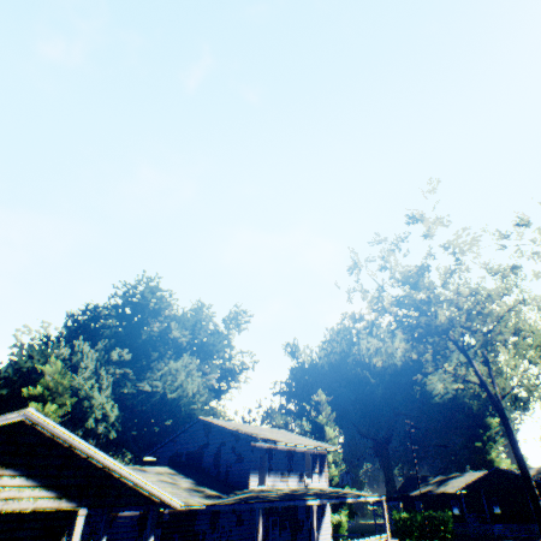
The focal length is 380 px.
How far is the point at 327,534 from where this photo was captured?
32.7m

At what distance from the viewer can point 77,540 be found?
12141 millimetres

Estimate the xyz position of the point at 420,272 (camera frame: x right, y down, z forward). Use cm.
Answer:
(1058, 26, 2613)

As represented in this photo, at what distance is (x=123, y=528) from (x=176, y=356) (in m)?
29.4

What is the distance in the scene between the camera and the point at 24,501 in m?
11.4

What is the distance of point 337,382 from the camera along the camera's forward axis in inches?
3033

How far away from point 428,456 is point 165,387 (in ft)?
206

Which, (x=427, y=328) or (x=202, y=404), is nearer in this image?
(x=427, y=328)

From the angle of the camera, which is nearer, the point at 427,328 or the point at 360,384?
the point at 427,328

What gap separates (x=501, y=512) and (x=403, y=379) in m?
28.0

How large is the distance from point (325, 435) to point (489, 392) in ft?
125

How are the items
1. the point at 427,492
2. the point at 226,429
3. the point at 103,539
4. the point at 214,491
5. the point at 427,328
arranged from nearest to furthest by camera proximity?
the point at 103,539, the point at 214,491, the point at 427,328, the point at 226,429, the point at 427,492

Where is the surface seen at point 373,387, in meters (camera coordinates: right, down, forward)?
(19.45, 21.87, 72.13)

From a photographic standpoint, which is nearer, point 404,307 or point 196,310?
point 404,307

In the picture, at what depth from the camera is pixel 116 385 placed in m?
45.8

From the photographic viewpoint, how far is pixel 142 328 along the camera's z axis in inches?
1928

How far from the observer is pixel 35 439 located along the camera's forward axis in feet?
39.3

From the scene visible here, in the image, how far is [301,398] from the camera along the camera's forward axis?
7928 cm

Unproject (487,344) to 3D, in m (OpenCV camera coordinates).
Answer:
(14.87, 5.16, 25.40)

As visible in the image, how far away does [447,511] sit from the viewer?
4406cm

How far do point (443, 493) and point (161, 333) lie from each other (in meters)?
43.6

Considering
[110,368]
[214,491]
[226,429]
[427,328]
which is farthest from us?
[110,368]

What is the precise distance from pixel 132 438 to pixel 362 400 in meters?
42.7
